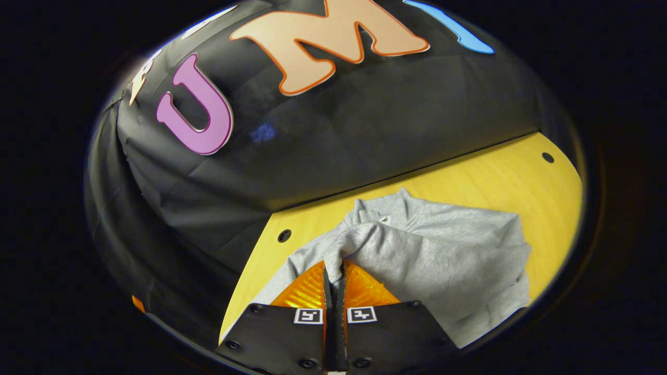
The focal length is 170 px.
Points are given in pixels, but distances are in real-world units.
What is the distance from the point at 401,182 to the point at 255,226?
566 mm

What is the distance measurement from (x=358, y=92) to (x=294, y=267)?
0.466 metres

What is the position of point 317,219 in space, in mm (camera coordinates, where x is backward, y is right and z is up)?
(-480, -52, -93)

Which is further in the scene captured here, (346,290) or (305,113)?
(305,113)

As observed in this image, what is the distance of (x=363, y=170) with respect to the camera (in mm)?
440

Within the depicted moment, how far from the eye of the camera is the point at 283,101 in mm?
309

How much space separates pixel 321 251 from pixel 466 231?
11.83 inches

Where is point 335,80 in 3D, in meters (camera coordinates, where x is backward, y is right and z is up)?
(-0.281, 0.002, 0.266)

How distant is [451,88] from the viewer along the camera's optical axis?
0.811 ft

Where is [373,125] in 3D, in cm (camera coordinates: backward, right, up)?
(-35.3, 9.1, 17.5)

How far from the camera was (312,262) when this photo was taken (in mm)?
334

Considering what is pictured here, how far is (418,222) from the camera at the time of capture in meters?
0.297

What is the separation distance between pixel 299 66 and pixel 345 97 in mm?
130

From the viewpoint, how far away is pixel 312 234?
1.438 ft

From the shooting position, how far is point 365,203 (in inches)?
16.94

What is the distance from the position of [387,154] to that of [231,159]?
0.431 metres

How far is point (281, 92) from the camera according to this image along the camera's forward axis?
0.291 meters

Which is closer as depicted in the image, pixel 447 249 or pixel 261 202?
pixel 447 249

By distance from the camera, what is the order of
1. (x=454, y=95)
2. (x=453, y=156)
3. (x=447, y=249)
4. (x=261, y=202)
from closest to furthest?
(x=447, y=249)
(x=454, y=95)
(x=453, y=156)
(x=261, y=202)

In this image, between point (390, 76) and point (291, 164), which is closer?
point (390, 76)

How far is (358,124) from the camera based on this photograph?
35.4cm

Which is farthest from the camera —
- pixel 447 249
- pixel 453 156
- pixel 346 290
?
pixel 453 156

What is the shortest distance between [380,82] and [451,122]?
0.209m
